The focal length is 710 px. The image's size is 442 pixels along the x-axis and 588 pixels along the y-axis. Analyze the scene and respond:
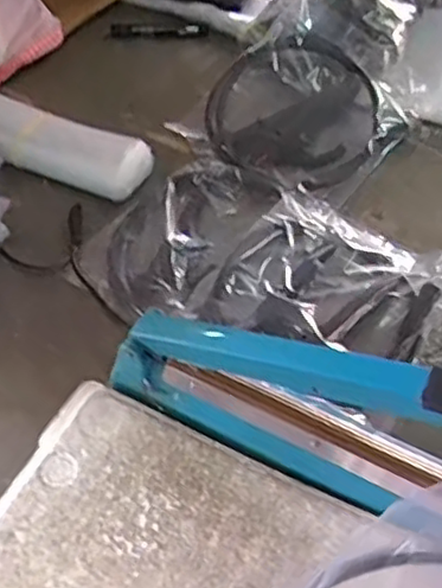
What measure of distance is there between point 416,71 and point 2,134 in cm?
56.2

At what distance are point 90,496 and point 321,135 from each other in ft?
1.848

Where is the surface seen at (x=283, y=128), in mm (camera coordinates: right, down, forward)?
(82, -212, 931)

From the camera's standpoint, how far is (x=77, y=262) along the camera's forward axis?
2.681 feet

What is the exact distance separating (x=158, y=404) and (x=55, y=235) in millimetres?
289

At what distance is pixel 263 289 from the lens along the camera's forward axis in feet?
2.460

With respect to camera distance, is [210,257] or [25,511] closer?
[25,511]

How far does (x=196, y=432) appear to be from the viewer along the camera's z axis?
2.038 ft

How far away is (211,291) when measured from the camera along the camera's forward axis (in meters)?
0.745

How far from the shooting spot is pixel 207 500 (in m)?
0.580

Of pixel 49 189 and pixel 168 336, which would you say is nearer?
pixel 168 336

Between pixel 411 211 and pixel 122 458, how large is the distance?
1.584 feet

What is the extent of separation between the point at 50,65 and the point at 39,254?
1.202ft

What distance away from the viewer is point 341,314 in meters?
0.744

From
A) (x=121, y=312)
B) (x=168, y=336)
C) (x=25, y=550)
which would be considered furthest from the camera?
(x=121, y=312)

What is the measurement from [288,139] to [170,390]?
43.2 centimetres

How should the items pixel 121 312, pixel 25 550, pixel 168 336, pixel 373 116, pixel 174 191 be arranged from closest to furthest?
pixel 25 550 < pixel 168 336 < pixel 121 312 < pixel 174 191 < pixel 373 116

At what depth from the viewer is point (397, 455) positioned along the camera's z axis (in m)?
0.587

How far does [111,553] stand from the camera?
0.552 meters

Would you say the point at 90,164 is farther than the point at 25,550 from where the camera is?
Yes

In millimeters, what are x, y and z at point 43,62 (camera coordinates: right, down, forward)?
(-251, -327, 1050)

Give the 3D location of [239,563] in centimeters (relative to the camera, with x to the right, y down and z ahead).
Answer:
(1.5, 21.3, 54.5)

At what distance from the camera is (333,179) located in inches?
34.92
